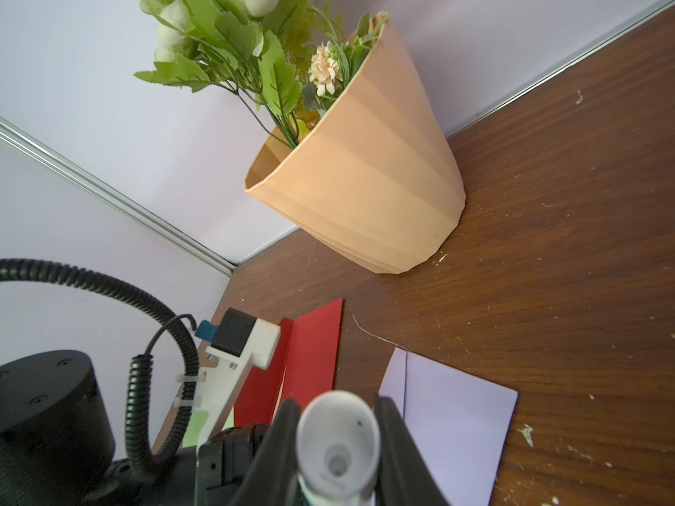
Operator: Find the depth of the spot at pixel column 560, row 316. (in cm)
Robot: Estimated at 21.5 centimetres.
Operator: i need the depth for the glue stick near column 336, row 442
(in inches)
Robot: Looks like 2.7 inches.
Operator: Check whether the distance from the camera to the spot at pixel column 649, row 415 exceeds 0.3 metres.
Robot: no
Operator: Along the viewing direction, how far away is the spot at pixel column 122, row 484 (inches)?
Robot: I'd say 6.2 inches.
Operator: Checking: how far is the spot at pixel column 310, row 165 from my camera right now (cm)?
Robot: I'd estimate 22.5 centimetres.
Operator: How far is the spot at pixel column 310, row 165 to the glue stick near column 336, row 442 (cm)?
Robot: They're about 19.2 centimetres apart.
